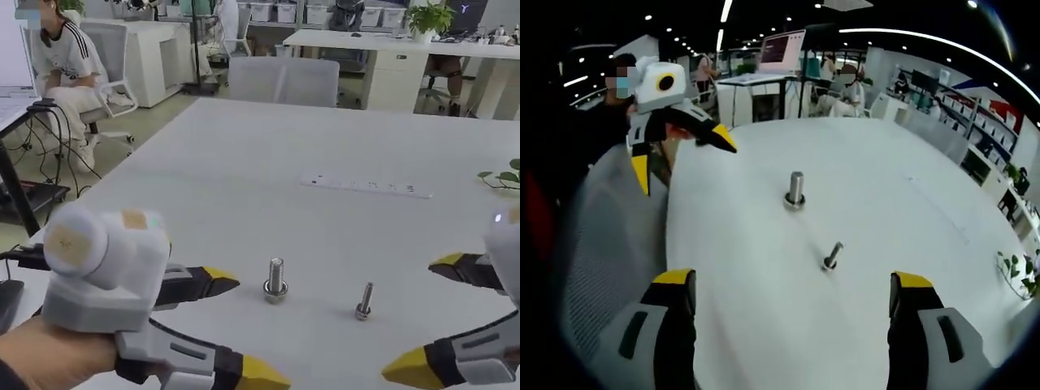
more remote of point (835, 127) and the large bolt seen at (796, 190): point (835, 127)
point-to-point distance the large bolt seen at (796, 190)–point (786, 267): 11.5 cm
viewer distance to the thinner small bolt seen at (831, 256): 19.6 cm
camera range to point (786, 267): 21.8 cm
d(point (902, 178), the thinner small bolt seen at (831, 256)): 35.2 cm
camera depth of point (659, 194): 28.8 cm
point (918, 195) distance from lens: 34.1 cm
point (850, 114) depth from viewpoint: 187.6 cm
